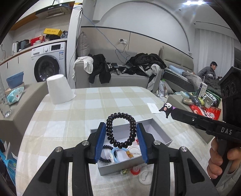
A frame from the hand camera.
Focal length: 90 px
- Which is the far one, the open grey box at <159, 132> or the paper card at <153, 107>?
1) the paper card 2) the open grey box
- 1
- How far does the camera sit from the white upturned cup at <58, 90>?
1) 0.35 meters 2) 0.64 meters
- 1
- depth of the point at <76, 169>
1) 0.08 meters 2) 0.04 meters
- 2
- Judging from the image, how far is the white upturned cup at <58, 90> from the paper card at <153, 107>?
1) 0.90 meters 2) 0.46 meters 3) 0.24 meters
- 2
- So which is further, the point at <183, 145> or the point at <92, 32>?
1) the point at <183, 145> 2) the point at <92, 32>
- 2
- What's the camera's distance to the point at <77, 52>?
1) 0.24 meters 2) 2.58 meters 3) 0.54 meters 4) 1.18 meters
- 4
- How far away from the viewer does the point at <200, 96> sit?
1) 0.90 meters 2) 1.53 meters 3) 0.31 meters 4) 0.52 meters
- 4
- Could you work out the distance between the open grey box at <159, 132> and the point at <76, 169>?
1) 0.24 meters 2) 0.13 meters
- 1
